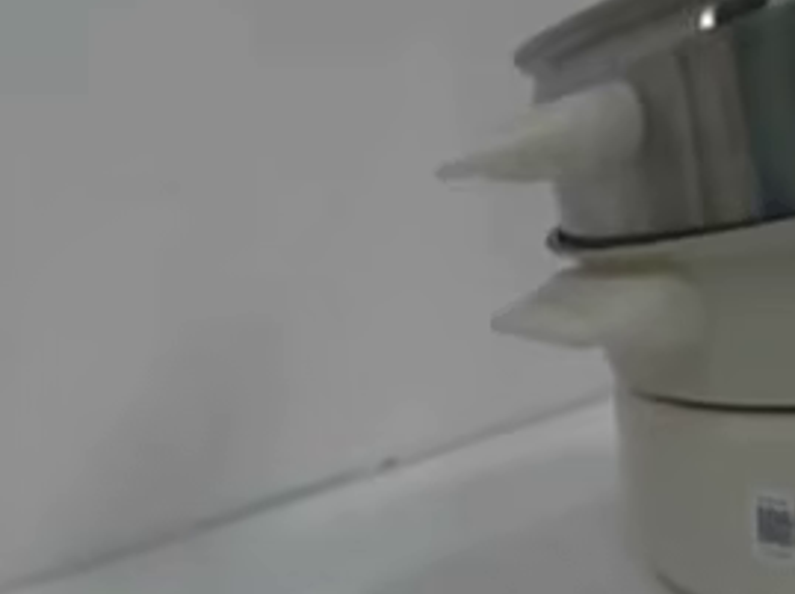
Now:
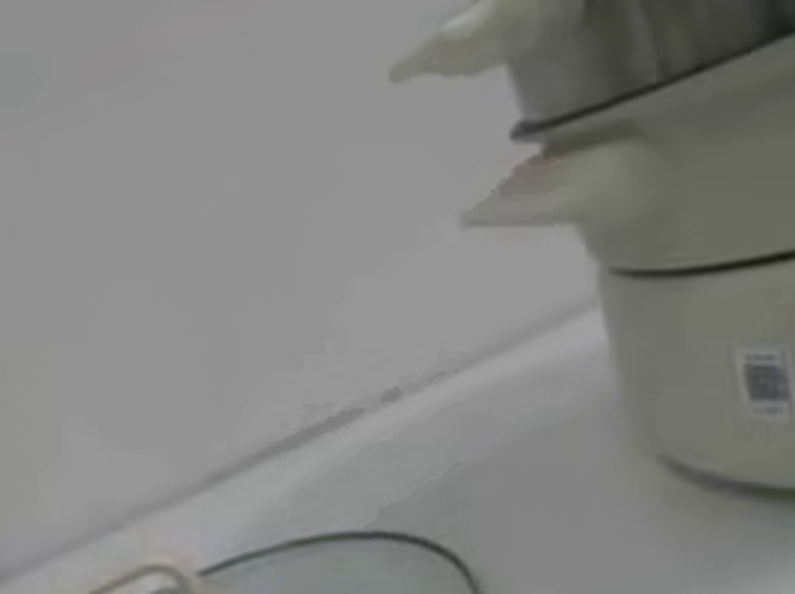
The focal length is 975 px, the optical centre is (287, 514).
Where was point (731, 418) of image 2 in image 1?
[738, 555]
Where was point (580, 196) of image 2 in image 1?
[614, 320]
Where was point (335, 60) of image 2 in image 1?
[374, 134]
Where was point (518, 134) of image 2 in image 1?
[555, 244]
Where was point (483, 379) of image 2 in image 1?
[484, 462]
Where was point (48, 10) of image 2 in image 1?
[98, 51]
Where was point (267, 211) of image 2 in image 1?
[290, 271]
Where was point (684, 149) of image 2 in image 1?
[722, 293]
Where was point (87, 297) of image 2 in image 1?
[101, 334]
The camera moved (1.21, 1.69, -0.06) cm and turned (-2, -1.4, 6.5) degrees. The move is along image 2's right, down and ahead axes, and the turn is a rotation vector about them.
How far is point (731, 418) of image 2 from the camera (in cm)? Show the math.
Match in image 1: (738, 555)
Lens distortion: small
With the camera's turn undone = (738, 555) rotated by (2, 1.4, -6.5) degrees = (767, 468)
Disparity in y = 468 − 418 = 50 px
Pixels from centre = 468 − 514 = -46 px
Depth = (focal length × move down − pixels from centre × move ahead) / disparity = (975 × 1.69 − (-46) × (-0.06)) / 50 = (1647.75 − 2.76) / 50 = 1644.99 / 50 = 32.9 cm
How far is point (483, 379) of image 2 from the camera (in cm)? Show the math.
Match in image 1: (484, 462)
Lens distortion: small
With the camera's turn undone = (484, 462) rotated by (2, 1.4, -6.5) degrees = (500, 404)
Disparity in y = 404 − 379 = 25 px
Pixels from centre = 404 − 514 = -110 px
Depth = (focal length × move down − pixels from centre × move ahead) / disparity = (975 × 1.69 − (-110) × (-0.06)) / 25 = (1647.75 − 6.6) / 25 = 1641.15 / 25 = 65.6 cm
